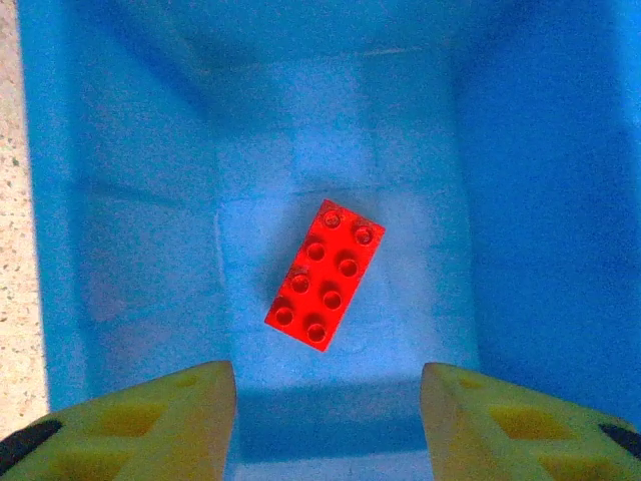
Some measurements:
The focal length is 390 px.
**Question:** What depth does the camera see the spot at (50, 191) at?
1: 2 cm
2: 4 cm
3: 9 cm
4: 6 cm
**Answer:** 3

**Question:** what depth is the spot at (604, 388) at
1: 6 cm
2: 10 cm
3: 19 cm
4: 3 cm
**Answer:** 2

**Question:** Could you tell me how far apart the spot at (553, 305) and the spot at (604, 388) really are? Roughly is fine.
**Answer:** 3 cm

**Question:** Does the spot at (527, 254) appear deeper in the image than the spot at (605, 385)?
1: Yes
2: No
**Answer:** 1

